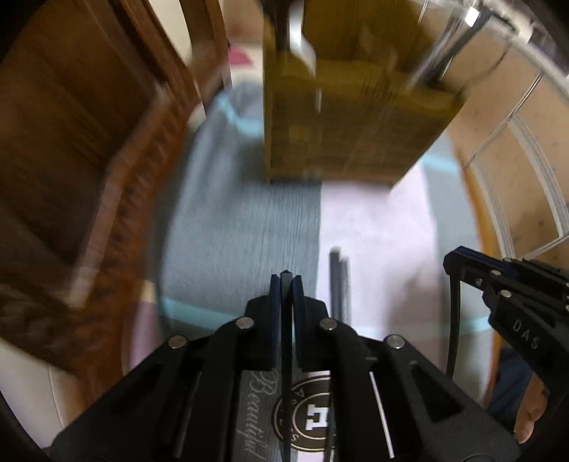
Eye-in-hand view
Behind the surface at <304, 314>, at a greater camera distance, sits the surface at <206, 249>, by 6.9 cm.
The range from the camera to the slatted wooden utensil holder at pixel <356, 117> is 10.8 cm.
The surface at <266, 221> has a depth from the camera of 17.1 cm.
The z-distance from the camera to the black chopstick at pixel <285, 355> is 10.0 cm.
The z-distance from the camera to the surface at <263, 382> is 12.3 cm.
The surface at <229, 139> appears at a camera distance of 20.3 cm.
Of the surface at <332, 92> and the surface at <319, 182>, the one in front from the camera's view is the surface at <332, 92>.
